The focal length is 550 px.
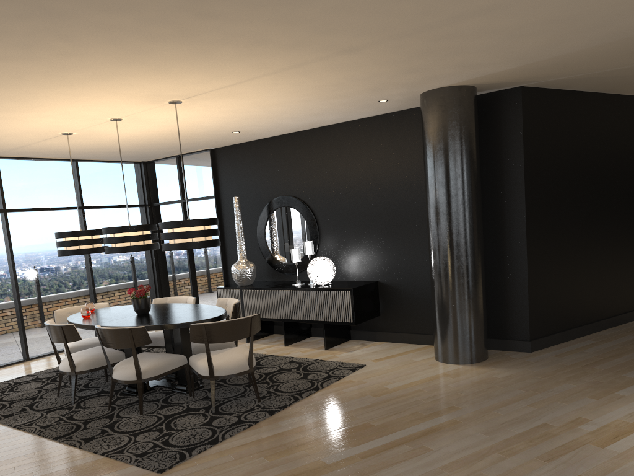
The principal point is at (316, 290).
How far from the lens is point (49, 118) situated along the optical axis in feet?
16.9

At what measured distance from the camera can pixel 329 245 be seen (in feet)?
23.3

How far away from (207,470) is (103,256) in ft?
18.6

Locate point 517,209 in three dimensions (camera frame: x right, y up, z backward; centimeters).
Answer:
(208, 83, -567)

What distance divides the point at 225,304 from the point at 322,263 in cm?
129

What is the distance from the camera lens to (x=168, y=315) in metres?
5.38

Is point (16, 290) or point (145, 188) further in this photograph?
point (145, 188)

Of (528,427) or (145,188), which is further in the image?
(145,188)

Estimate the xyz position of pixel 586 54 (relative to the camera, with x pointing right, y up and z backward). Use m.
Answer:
(2.20, 1.93, -4.48)

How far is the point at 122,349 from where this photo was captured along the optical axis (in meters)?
5.90

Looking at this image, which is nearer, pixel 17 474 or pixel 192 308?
pixel 17 474

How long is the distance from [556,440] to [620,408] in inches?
32.5

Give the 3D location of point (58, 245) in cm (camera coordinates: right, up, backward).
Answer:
(-281, 49, -593)

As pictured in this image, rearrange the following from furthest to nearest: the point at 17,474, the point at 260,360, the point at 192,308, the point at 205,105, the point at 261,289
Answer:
1. the point at 261,289
2. the point at 260,360
3. the point at 192,308
4. the point at 205,105
5. the point at 17,474

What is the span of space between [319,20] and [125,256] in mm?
6389

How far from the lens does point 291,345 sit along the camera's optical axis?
7.07m

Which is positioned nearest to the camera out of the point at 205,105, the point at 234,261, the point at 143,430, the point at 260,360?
the point at 143,430

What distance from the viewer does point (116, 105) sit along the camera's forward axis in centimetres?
485

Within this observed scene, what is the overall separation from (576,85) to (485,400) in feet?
11.6

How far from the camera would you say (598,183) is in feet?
20.6

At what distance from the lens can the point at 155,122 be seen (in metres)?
5.77

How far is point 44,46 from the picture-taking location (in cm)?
324

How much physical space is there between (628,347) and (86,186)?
7.44 metres
